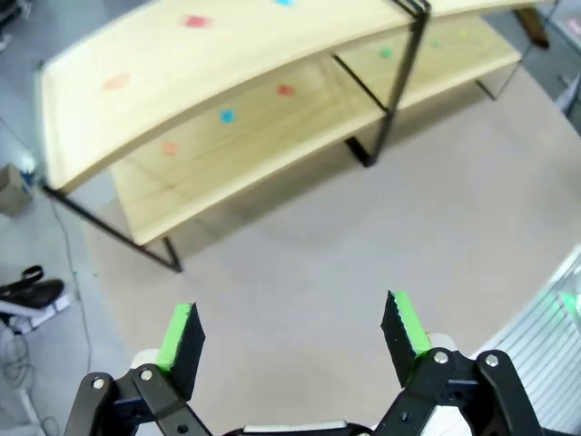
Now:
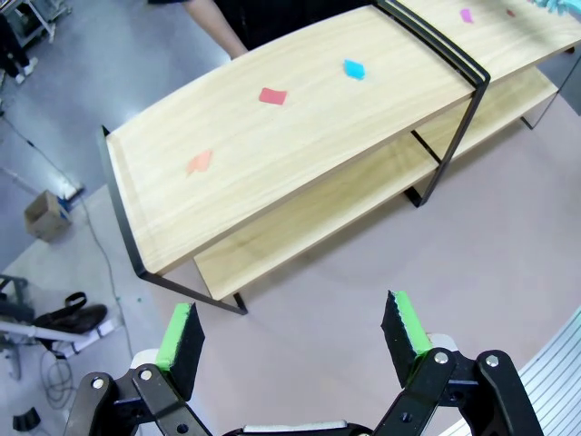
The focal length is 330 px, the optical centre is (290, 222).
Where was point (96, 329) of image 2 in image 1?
[52, 304]
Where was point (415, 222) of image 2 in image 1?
[364, 182]
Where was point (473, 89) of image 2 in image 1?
[413, 20]
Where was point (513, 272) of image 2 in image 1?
[470, 239]
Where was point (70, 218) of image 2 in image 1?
[31, 192]
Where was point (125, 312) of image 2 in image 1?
[81, 288]
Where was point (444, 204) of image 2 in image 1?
[396, 165]
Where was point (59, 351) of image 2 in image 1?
[17, 327]
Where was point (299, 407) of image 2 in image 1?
[233, 374]
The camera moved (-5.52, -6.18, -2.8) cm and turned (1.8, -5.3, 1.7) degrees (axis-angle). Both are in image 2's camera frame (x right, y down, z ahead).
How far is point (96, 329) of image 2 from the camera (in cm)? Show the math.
Same point in image 1: (52, 304)
Lens distortion: too large to triangulate
Depth by eye ≈ 145.9 cm
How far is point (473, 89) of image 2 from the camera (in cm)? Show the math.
Same point in image 1: (413, 20)
Lens distortion: too large to triangulate
Depth by eye ≈ 31.3 cm
